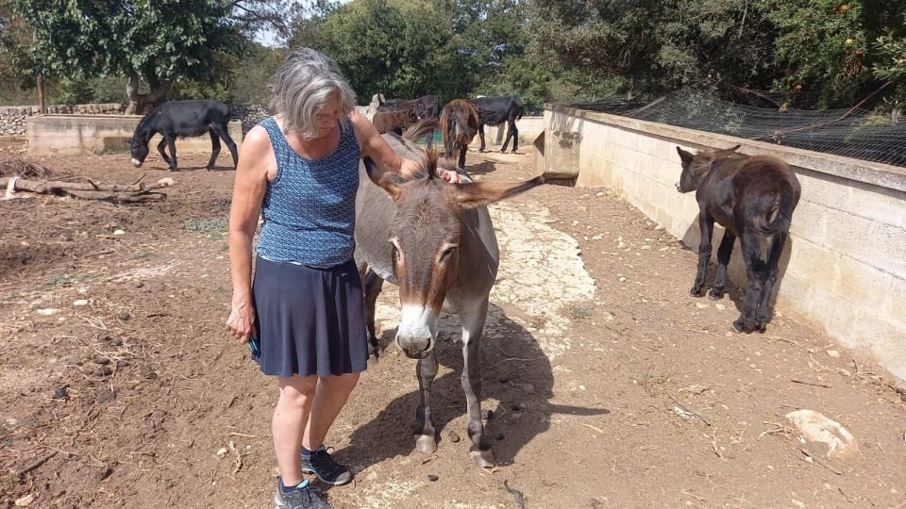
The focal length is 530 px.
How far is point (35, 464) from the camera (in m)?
2.799
